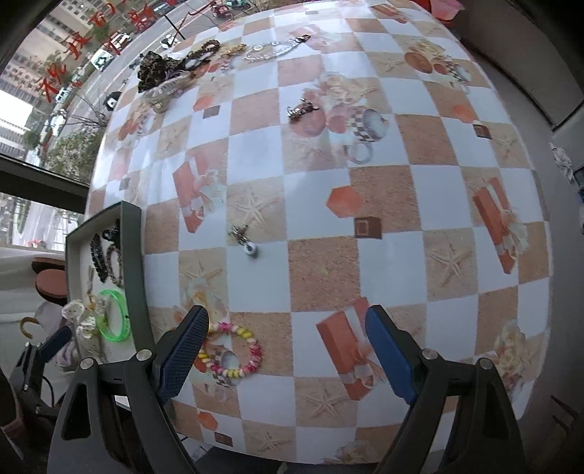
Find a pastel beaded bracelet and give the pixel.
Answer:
[234,350]

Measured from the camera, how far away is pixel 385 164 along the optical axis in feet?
0.633

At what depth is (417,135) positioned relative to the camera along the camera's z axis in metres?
0.186

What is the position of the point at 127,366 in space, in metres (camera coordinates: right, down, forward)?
(-0.057, 0.043, 0.057)

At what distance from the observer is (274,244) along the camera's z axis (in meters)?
0.211

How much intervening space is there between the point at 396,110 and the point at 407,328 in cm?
22.9

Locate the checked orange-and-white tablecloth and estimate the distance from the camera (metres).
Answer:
(383,201), 0.191 metres

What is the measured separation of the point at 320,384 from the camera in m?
0.186

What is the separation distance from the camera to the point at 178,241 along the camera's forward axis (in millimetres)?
238

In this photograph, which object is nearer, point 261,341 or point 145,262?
point 261,341

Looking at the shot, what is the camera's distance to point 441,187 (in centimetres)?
17.7

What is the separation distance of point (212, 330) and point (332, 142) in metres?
0.232

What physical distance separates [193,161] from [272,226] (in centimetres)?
13.7

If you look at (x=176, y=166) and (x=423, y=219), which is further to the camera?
(x=176, y=166)

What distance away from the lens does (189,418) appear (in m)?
0.213

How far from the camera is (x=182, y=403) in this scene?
0.218 metres

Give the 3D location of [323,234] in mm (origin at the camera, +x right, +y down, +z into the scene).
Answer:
(33, -13, 201)

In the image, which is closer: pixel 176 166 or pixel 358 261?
pixel 358 261

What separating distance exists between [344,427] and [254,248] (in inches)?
8.26
